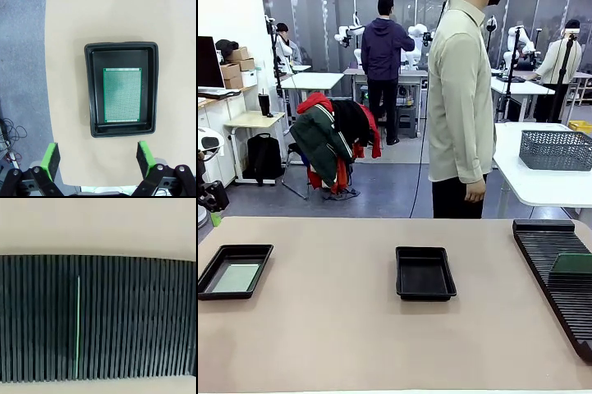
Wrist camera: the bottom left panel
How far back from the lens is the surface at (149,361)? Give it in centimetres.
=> Its depth is about 49.9 cm.
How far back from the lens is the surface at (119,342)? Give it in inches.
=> 19.0 in, roughly.
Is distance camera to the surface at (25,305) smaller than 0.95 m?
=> Yes
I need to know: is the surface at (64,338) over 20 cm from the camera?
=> Yes
